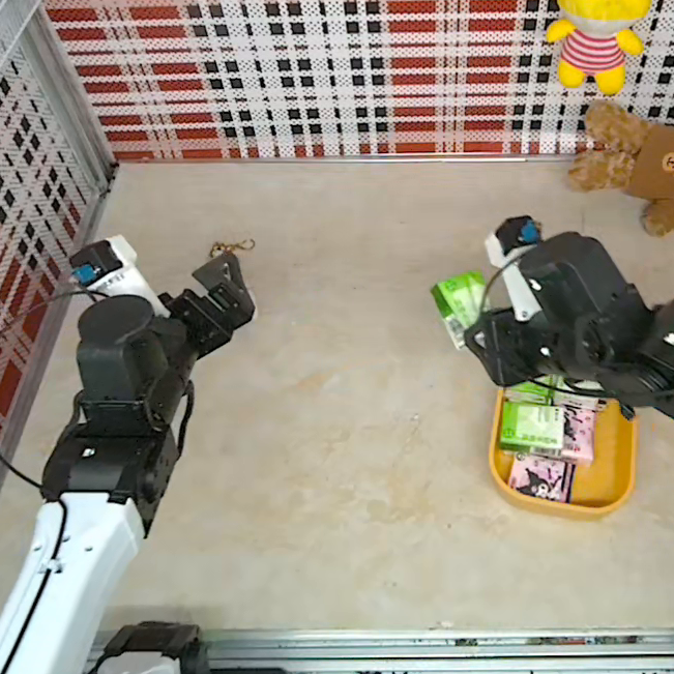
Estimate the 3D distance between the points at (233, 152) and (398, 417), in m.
0.573
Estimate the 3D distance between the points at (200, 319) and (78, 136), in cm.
63.9
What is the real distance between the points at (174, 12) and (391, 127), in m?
0.378
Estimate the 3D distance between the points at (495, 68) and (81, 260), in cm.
69.9
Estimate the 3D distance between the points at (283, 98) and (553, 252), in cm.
73.0
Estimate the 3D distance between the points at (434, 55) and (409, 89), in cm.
7.8
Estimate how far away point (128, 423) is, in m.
0.598
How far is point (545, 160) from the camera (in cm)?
128.2
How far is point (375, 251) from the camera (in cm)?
112.0
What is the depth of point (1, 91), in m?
1.007
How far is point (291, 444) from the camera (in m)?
0.928
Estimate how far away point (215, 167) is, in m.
1.266
